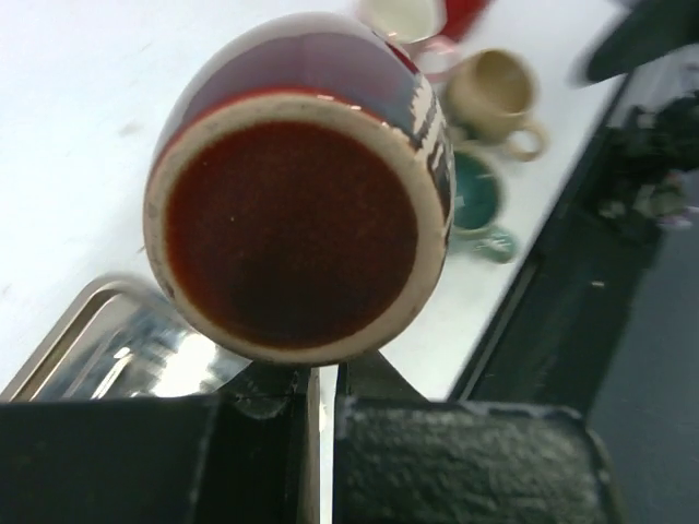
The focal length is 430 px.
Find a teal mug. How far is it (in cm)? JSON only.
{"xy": [478, 202], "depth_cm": 46.4}
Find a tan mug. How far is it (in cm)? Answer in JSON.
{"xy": [492, 87], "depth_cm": 48.7}
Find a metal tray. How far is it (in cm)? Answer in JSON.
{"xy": [120, 344], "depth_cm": 39.9}
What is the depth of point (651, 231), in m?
0.57
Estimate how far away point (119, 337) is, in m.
0.40
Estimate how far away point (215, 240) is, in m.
0.08
